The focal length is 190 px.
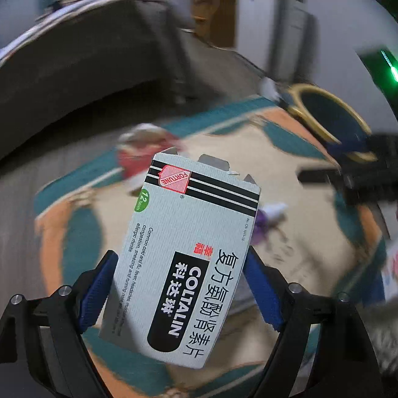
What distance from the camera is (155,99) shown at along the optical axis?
73.3 cm

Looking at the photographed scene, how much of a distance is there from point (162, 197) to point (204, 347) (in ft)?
0.30

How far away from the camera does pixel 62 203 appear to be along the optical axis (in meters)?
0.23

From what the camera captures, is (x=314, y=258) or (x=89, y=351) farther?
(x=314, y=258)

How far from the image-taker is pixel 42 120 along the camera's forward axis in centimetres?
50.7

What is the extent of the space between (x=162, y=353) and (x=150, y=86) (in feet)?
3.25

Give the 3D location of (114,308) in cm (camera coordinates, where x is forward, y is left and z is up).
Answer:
(8.2, 4.4, -6.0)

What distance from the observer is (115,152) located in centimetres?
27.1

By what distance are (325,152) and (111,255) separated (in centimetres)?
36.8

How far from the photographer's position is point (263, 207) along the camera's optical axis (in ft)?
0.81

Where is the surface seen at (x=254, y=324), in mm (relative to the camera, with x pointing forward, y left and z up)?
(174, -67, -141)

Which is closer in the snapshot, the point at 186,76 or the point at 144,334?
the point at 144,334

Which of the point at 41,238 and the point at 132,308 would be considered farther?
the point at 41,238

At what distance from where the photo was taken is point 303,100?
0.39 m

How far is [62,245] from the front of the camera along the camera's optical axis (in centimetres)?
20.3

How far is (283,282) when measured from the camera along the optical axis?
0.255ft

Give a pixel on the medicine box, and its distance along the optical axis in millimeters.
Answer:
(190, 260), 97 millimeters

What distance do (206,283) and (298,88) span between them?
473 millimetres
